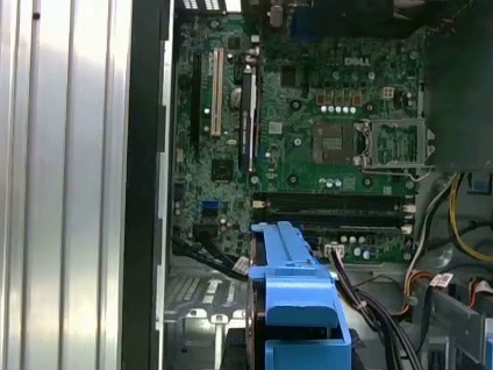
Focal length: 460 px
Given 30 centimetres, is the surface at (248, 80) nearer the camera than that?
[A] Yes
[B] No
[B] No
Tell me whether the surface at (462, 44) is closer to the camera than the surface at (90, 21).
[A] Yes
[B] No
[A] Yes
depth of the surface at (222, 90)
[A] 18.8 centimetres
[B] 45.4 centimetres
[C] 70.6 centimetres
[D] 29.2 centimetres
[B] 45.4 centimetres
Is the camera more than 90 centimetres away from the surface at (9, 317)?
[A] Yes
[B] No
[B] No
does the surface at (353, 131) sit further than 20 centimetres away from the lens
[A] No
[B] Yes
[B] Yes
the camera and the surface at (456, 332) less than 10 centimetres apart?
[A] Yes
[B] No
[B] No
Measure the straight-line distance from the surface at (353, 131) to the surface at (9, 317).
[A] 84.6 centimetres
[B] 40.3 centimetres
[B] 40.3 centimetres
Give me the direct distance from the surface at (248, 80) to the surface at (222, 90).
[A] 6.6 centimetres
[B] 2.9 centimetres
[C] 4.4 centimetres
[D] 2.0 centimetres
[A] 6.6 centimetres
